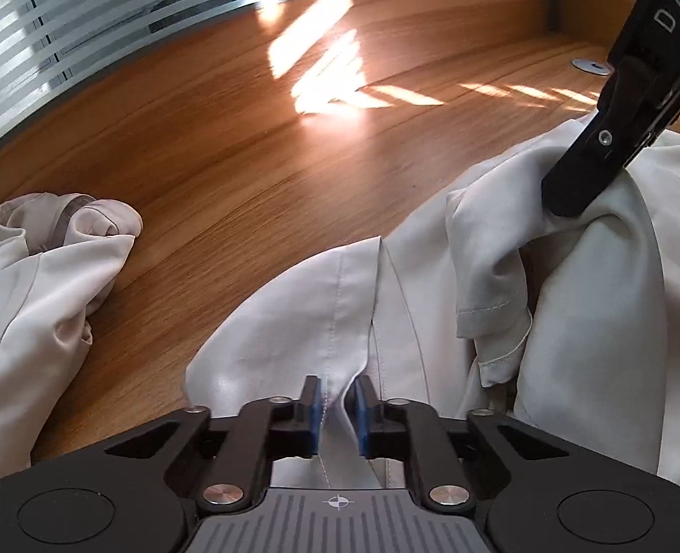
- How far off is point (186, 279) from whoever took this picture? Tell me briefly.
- The camera sees point (186, 279) at a depth of 25.1 centimetres.
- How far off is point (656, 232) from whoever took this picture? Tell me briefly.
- The camera sees point (656, 232) at a depth of 17.2 centimetres.
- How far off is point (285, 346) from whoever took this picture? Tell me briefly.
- The camera sees point (285, 346) at a depth of 16.8 centimetres.
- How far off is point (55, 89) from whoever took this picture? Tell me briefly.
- The camera sees point (55, 89) at a depth of 23.4 centimetres.
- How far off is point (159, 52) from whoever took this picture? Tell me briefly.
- The camera sees point (159, 52) at a depth of 27.3 centimetres.
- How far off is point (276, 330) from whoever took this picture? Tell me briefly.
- The camera sees point (276, 330) at a depth of 17.0 centimetres.
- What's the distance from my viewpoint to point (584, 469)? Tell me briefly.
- The distance between the lens and point (584, 469) is 5.8 centimetres.
